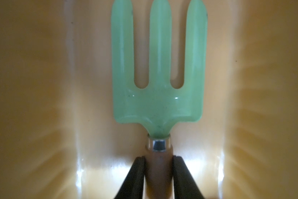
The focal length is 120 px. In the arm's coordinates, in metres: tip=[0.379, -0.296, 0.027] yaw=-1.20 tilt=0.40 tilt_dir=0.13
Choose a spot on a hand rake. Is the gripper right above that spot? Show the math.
Hand rake: at (159, 99)
Spot straight below the gripper: (157, 162)
Gap right in the image: about 0.001 m
Gap up in the image: about 0.048 m
Image right, in the arm's axes = (cos(yaw), sin(yaw)) = (cos(-1.20), sin(-1.20)) = (0.362, -0.932)
Image up, in the arm's axes = (-sin(yaw), cos(yaw)) = (0.932, 0.362)
Move = gap right * image right + gap up * image up = 0.001 * (0.362, -0.932) + 0.048 * (0.932, 0.362) = (0.045, 0.016) m
Target = tip + move = (0.379, -0.296) + (0.045, 0.016) = (0.424, -0.280) m
Distance to move = sqrt(0.045^2 + 0.016^2) = 0.048 m
Lined up (within 0.02 m)? 0.048 >= 0.02, so no
